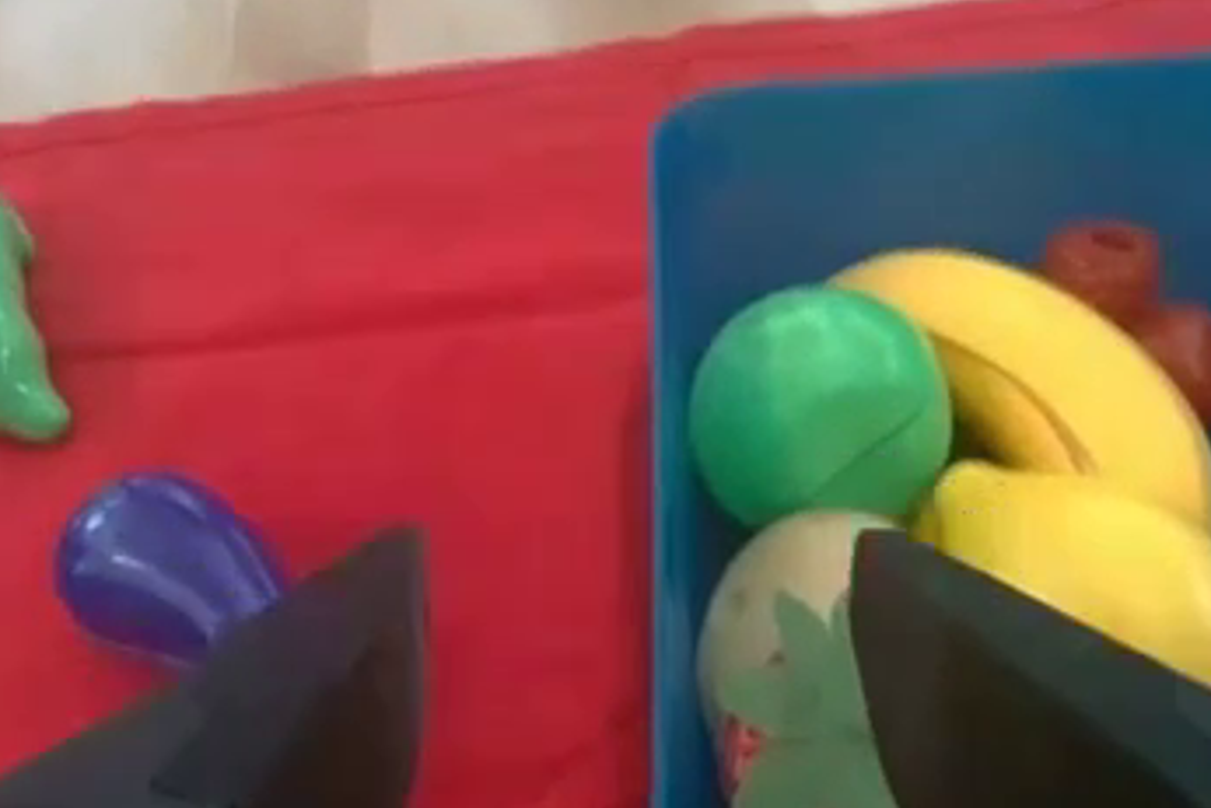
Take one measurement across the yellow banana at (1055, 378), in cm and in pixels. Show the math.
True size ≈ 3.3 cm
Opposite edges: (985, 449), (1111, 323)
Apparent size = √((1111 - 985)² + (449 - 323)²) = 178 px
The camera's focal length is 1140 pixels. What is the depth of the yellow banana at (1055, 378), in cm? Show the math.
Distance from the camera = focal length · true size / apparent size = 1140 · 3.3 / 178 = 21.1 cm
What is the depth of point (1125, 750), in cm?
6.4
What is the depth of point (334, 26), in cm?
37.3
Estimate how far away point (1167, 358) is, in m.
0.221
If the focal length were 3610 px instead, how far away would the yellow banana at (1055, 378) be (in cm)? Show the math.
Distance from the camera = focal length · true size / apparent size = 3610 · 3.3 / 178 = 66.9 cm
